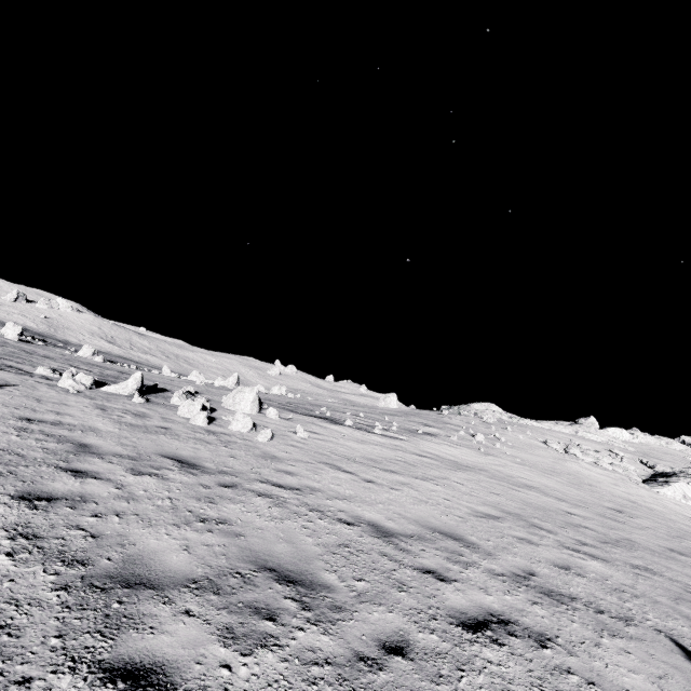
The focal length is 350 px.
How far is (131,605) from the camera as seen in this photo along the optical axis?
318cm

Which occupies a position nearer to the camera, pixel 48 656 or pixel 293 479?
pixel 48 656

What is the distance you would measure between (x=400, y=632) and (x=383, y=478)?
6.29 meters

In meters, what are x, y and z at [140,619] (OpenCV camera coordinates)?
(-1.81, 2.42, 3.06)

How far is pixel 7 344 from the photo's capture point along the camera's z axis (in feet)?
68.3

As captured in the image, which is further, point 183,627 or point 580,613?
point 580,613

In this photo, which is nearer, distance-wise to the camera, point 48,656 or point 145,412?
point 48,656

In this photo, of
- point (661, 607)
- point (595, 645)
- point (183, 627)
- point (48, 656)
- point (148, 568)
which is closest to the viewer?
point (48, 656)

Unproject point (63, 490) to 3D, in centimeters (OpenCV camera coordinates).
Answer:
(-398, 205, 487)

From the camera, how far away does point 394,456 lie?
44.7 feet

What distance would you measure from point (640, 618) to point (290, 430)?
415 inches

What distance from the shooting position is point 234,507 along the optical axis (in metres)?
5.74

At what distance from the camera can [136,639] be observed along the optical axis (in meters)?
2.84

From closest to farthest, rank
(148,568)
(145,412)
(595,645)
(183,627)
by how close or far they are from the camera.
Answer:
(183,627) → (148,568) → (595,645) → (145,412)

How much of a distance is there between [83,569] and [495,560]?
6.41 meters

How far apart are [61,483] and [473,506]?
9.35 m

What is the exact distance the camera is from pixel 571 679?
12.4 feet

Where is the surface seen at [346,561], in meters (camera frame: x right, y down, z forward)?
(0.01, 3.11, 4.97)

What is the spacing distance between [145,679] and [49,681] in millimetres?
600

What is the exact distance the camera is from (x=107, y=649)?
2.69 m

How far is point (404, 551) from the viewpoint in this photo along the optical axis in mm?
5824

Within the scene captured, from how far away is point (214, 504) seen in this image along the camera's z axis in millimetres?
5664

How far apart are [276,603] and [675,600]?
833 centimetres
